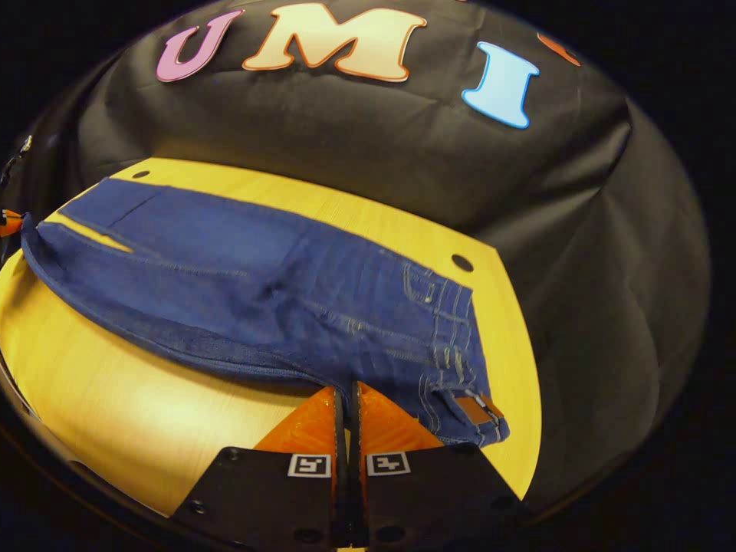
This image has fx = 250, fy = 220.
Estimate depth: the waist @ x=460, y=337. Tell me briefly.
The photo places the waist @ x=460, y=337 at a depth of 12.6in.

Depth reading at pixel x=151, y=211? Tell me briefly.
The depth of pixel x=151, y=211 is 11.9in.

Distance, pixel x=345, y=281 to the waist @ x=460, y=337? Use a full sentence.
The waist @ x=460, y=337 lies at a distance from pixel x=345, y=281 of about 7.3in.

Is pixel x=345, y=281 out past 26in from the camera? Yes or no?
no

Tell me the distance from the viewpoint to pixel x=229, y=116. Use a full sentence.
From the look of it, pixel x=229, y=116 is 15.5in from the camera.

Work out how far pixel x=180, y=205 is from the camera's viewpoint. Tell me briefly.
From the lens, pixel x=180, y=205 is about 13.4in away.

Does pixel x=275, y=399 lie beyond 10in of the camera? Yes or no?
no

I want to know how far pixel x=367, y=289 is from the camera. Tell me briefly.
The z-distance from the camera to pixel x=367, y=289 is 13.2in.

